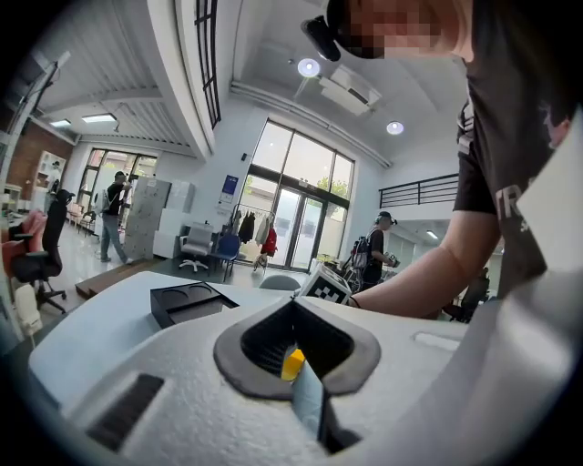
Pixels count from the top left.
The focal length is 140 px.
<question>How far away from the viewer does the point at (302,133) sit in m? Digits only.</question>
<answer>4.07</answer>
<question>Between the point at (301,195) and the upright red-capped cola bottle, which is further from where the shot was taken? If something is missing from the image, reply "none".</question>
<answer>none</answer>
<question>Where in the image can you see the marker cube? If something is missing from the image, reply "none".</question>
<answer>(326,285)</answer>
